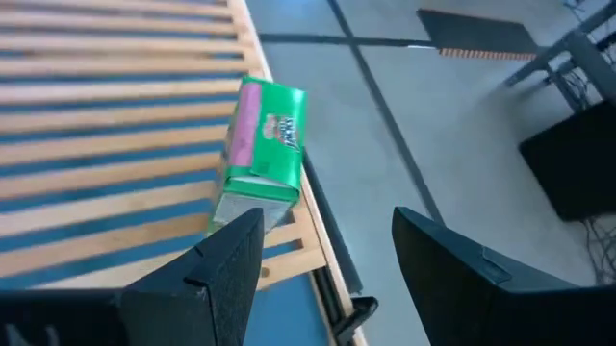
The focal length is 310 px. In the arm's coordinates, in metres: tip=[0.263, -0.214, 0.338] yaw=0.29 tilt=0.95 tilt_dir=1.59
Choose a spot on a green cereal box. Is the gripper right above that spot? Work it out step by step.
Green cereal box: pixel (260, 172)
Where the gripper would land: (241, 297)
Error right in the picture ≈ -0.021 m, ignoring height (the point only appears right of the landing spot because of the viewpoint)
Error up in the picture ≈ 0.040 m
Picture right, in the arm's axes = (cos(yaw), sin(yaw)) = (cos(0.29), sin(0.29)) = (0.958, 0.286)
Picture up, in the arm's axes = (-sin(yaw), cos(yaw)) = (-0.286, 0.958)
Move = error right × picture right + error up × picture up = -0.021 × (0.958, 0.286) + 0.040 × (-0.286, 0.958) = (-0.032, 0.032) m
Target = tip + move = (0.263, -0.214) + (-0.032, 0.032) = (0.231, -0.182) m
Length of the move = √((-0.032)² + 0.032²) = 0.045 m
Lined up (within 0.02 m)? 0.045 ≥ 0.02, so no
